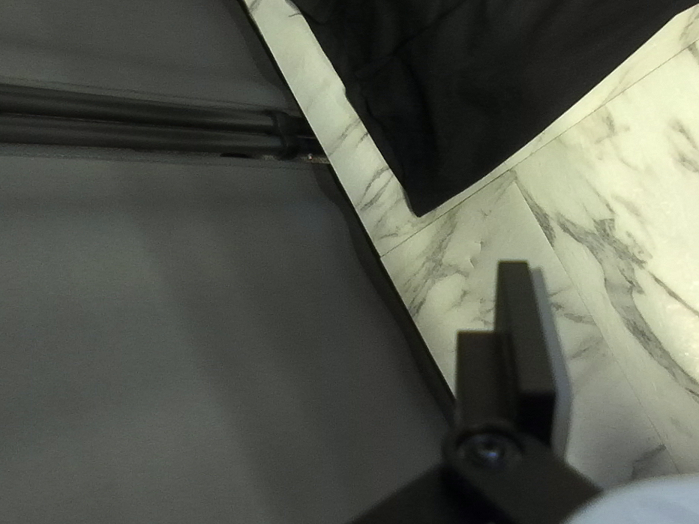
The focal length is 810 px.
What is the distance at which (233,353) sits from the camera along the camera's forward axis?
2.032 ft

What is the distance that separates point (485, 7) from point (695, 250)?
27.2 centimetres

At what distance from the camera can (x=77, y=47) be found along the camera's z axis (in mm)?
666

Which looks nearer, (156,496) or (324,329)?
(156,496)

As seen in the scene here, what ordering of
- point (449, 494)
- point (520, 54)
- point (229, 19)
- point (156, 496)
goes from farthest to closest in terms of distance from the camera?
point (229, 19), point (520, 54), point (156, 496), point (449, 494)

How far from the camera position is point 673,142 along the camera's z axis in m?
0.62

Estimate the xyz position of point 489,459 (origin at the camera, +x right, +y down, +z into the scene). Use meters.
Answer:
(0.017, 0.024, 0.098)

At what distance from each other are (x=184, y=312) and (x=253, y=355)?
0.06 metres

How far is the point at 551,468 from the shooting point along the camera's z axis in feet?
0.31

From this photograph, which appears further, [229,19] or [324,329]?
[229,19]

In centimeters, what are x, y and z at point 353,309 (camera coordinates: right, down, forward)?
(0.5, 4.5, 75.9)

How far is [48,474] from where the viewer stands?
467mm

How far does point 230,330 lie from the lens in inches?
24.73

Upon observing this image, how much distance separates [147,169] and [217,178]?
0.07 meters

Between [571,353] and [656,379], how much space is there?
74 millimetres

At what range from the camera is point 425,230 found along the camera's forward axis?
75.4 centimetres

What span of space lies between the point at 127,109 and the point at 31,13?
3.75 inches

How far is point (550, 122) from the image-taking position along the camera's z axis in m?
0.68

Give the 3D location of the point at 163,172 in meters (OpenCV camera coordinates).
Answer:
(-0.147, -0.071, 0.670)

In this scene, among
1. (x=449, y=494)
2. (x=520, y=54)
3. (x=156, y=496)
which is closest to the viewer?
(x=449, y=494)

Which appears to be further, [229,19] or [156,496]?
[229,19]

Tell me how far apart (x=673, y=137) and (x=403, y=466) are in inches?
13.90

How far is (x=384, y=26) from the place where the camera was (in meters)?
0.75
